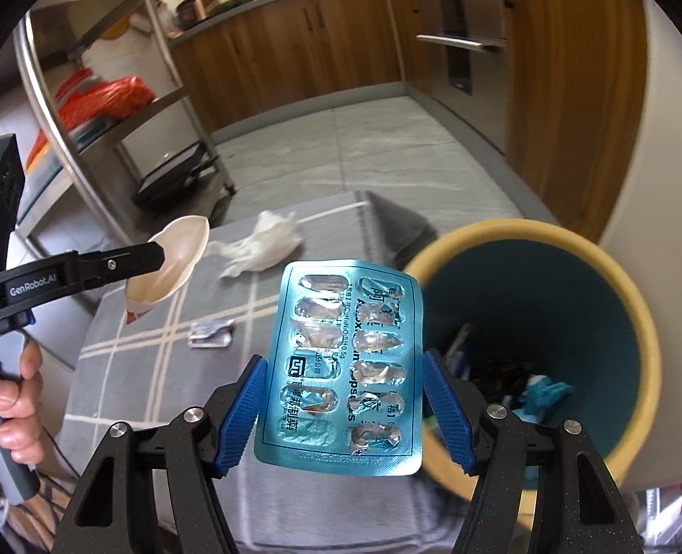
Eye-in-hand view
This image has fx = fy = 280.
- How far into the scene is pixel (369, 362), counting from the camera? Use a full sentence.
- Along the camera's viewing axis, pixel (369, 362) is 4.3 inches out.
- Give an estimate of the distance between pixel (294, 433) and pixel (434, 107). Use a full sentence.
- A string stretched from pixel (294, 433) to pixel (434, 107) would measure 49.9 inches.
- How do pixel (294, 433) and pixel (288, 146) compare, which is closer to the camera? Use a full sentence.
- Of pixel (294, 433) and pixel (288, 146), nearest the camera position is pixel (294, 433).
- I'd like the distance from the camera to pixel (485, 131). Use a full sentence.
- In camera coordinates, pixel (485, 131) has a depth of 25.3 inches.
- i need the depth for pixel (434, 107)
Use a full sentence.
- Pixel (434, 107) appears at a camera distance of 39.2 inches.
